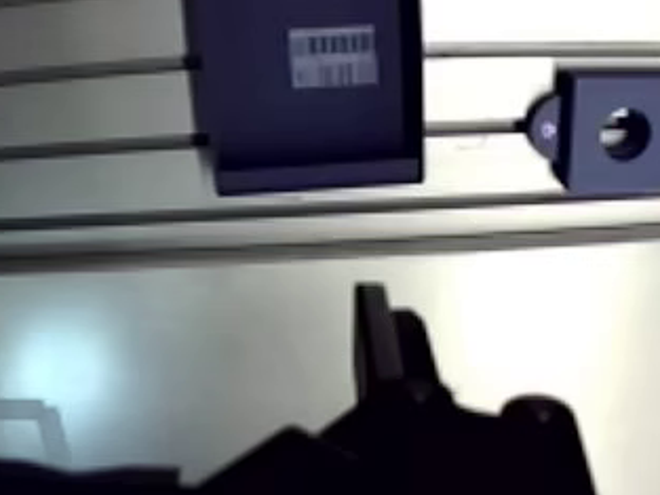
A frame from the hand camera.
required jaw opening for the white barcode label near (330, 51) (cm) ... 3.5
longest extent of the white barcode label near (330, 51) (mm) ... 51
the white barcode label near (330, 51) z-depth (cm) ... 47.2
